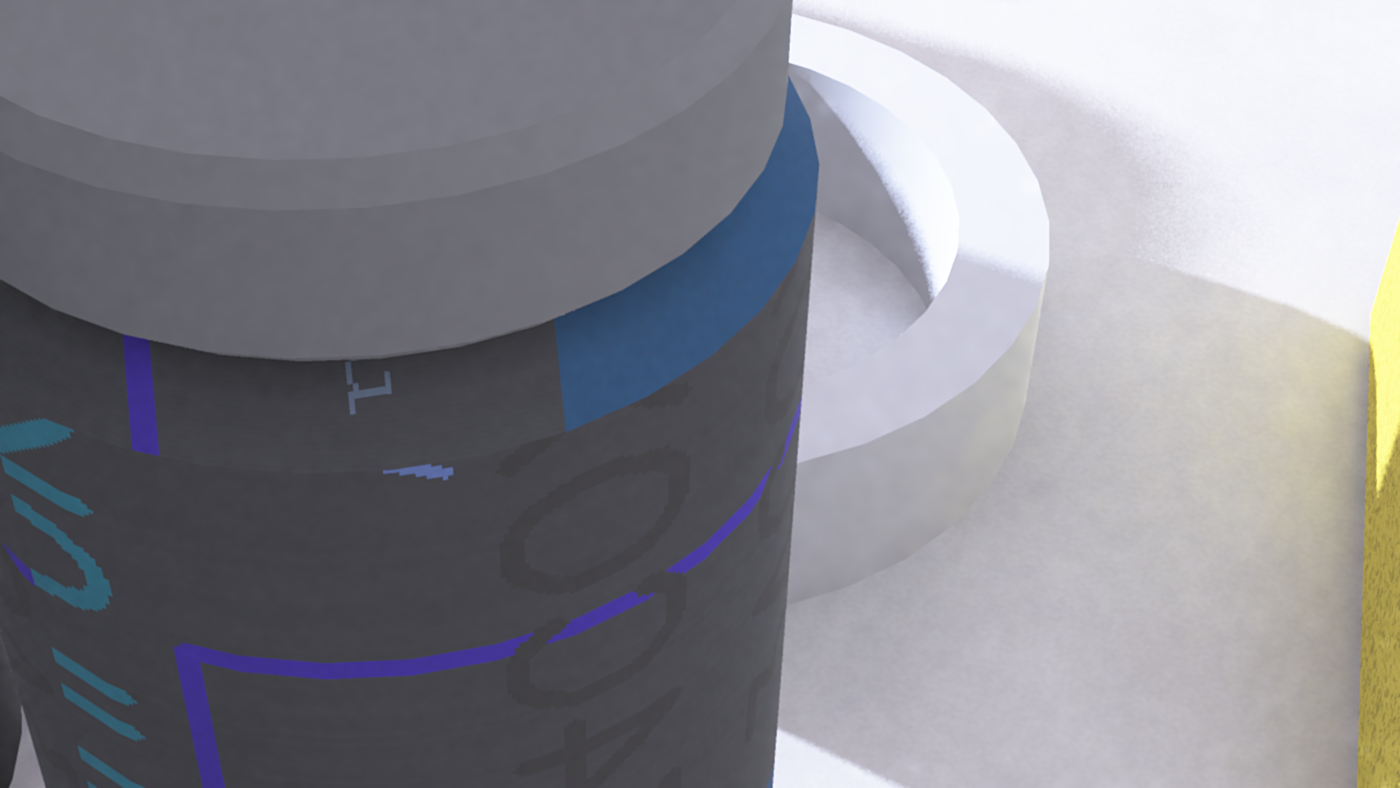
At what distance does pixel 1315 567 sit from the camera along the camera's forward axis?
272mm

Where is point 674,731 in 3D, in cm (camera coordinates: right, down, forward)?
(-0.2, 2.5, 16.4)

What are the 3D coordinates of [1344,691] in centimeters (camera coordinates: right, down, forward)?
(7.6, 3.5, 25.8)

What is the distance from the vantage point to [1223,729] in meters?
0.253

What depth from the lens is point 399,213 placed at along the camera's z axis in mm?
124

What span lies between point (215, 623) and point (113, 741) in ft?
0.068

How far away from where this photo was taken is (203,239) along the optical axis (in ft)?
0.408

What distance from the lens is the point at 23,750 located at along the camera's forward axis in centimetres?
24.7

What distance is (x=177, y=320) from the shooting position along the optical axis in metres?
0.129

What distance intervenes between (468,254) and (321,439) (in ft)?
0.051

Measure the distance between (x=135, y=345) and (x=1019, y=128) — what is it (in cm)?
22.6

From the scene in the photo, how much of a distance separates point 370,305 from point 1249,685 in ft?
0.525

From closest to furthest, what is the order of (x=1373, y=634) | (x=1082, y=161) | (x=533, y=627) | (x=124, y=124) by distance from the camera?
(x=124, y=124), (x=533, y=627), (x=1373, y=634), (x=1082, y=161)

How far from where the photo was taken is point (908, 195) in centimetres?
30.5

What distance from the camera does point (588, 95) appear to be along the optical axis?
0.419ft

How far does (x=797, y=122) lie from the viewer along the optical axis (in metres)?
0.159

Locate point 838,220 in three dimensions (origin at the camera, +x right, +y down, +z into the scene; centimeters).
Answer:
(2.0, -2.5, 32.1)

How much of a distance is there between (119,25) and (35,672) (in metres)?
0.054

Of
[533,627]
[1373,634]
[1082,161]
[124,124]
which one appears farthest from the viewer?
[1082,161]

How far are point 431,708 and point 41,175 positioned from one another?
45 millimetres

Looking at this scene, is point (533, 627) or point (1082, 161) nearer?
point (533, 627)

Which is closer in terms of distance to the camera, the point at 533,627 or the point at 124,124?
the point at 124,124

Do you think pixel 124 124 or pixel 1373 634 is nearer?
pixel 124 124
